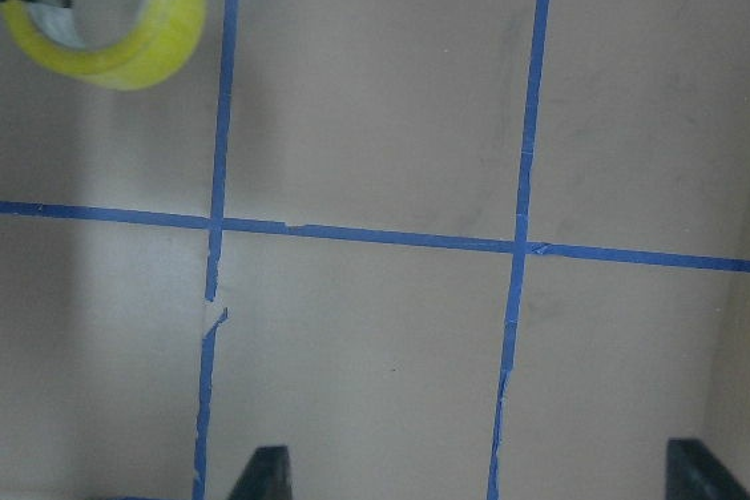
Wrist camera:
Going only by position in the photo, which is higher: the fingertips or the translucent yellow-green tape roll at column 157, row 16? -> the translucent yellow-green tape roll at column 157, row 16
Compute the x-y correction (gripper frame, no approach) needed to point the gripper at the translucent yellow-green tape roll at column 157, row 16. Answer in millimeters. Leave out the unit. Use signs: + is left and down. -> (189, -173)
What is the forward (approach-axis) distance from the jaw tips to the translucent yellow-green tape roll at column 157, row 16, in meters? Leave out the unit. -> 0.256
